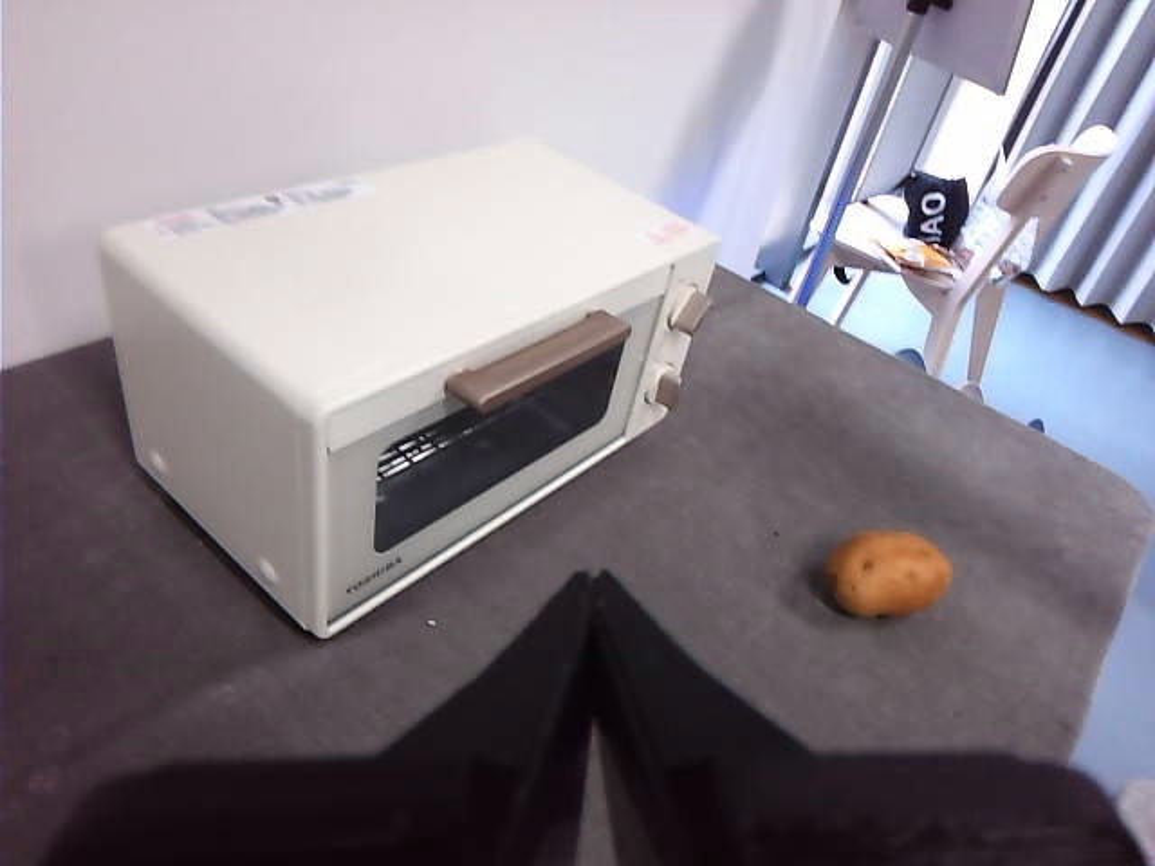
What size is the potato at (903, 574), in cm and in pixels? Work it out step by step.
Real span ≈ 9.1 cm
Edge pixels: (825, 574), (951, 574)
Span in the image = 951 - 825 = 126 px
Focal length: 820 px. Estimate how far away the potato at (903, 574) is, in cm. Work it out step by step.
Distance from the camera = focal length × real span / span in the image = 820 × 9.1 / 126 = 59.2 cm
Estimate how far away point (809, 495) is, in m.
0.722
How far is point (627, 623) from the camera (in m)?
0.109
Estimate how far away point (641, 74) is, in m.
1.100
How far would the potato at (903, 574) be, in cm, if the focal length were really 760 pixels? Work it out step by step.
Distance from the camera = focal length × real span / span in the image = 760 × 9.1 / 126 = 54.9 cm
